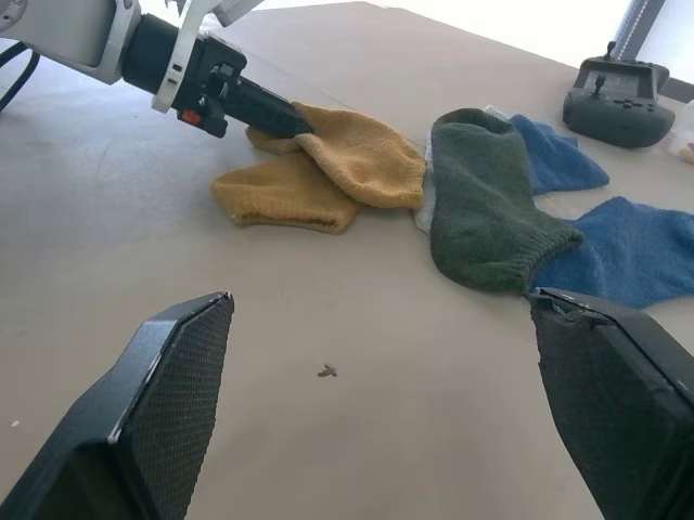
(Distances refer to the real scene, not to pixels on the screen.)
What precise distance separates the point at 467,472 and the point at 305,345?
0.09 meters

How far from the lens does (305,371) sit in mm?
196

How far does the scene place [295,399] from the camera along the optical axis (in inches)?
7.25

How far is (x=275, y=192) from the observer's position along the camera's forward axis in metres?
0.27

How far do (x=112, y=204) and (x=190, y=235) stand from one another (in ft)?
0.20

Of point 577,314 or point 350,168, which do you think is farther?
point 350,168

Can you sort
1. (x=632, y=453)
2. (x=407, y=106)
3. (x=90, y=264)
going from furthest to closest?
1. (x=407, y=106)
2. (x=90, y=264)
3. (x=632, y=453)

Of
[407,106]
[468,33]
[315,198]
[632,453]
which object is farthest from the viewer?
[468,33]

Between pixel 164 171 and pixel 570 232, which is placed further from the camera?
pixel 164 171

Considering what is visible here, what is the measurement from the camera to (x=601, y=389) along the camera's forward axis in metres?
0.07

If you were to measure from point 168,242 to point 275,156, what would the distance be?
122mm

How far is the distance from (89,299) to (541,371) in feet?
0.68

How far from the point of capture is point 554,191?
0.34 m

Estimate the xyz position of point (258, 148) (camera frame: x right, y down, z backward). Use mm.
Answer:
(-65, -89, -344)

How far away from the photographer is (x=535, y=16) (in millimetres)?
794

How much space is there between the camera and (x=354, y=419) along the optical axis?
0.18m

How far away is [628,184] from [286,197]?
29.5cm

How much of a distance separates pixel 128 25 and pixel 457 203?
23.4cm

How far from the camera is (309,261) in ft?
0.83

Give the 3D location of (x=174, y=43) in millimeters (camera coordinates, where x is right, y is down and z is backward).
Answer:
(-108, -140, -275)

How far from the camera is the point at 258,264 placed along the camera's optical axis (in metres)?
0.25

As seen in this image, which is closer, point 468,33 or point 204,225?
point 204,225

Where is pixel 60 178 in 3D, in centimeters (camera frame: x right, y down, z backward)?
(-19.1, -5.6, -28.9)
